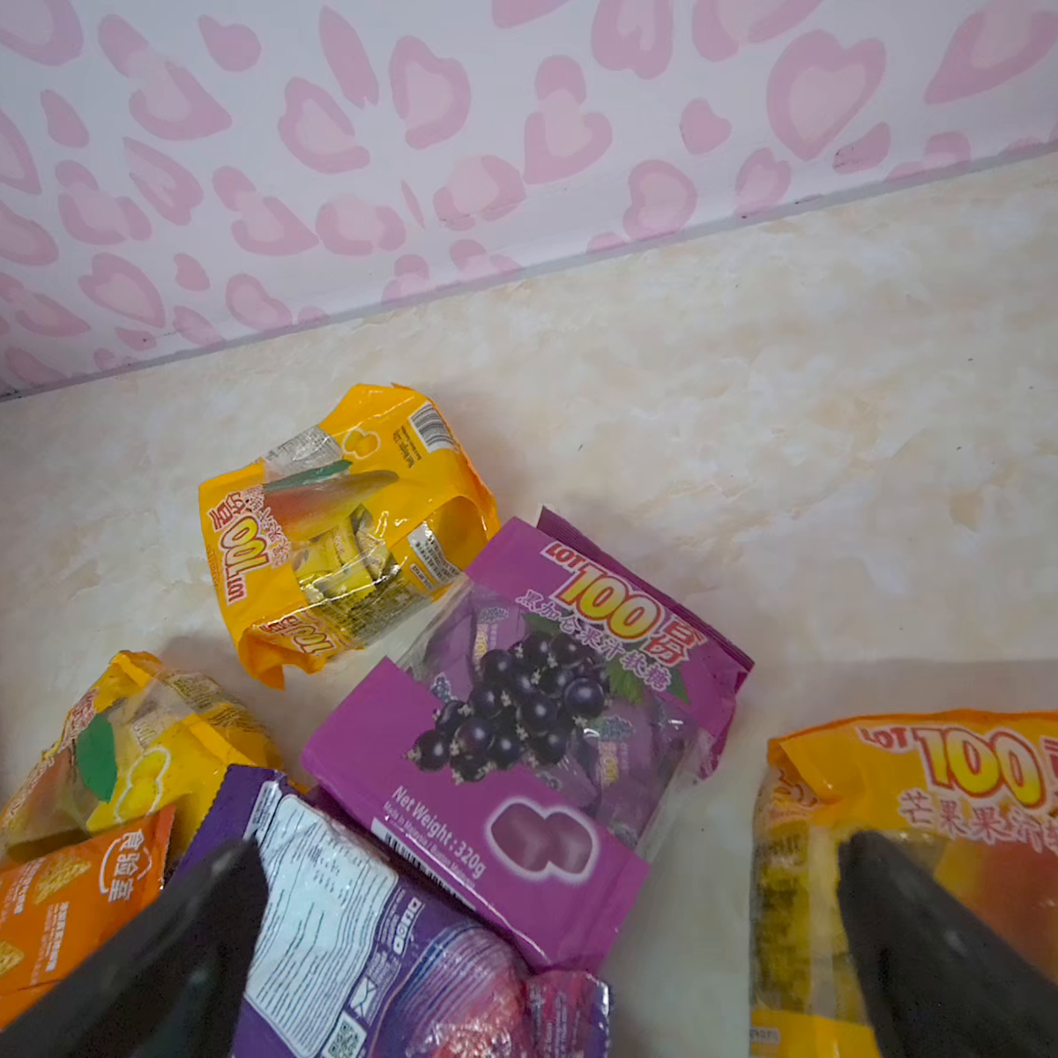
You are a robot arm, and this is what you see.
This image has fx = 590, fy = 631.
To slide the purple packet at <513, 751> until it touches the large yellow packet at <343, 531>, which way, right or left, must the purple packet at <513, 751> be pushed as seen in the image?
Left.
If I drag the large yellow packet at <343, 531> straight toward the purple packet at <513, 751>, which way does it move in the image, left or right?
Right.
